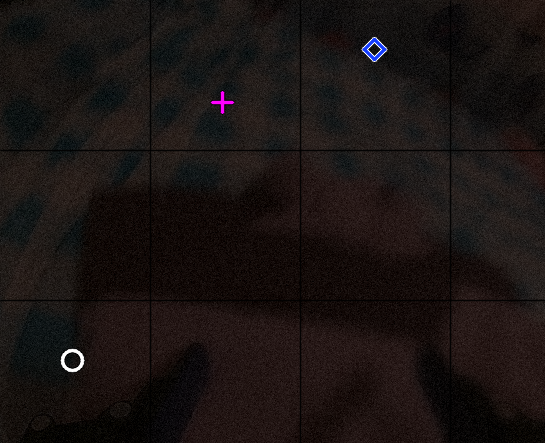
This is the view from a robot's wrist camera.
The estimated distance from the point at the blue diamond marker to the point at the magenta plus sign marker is 65.4 cm.
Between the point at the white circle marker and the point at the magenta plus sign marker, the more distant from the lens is the point at the magenta plus sign marker.
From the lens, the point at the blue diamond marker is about 84.7 cm away.
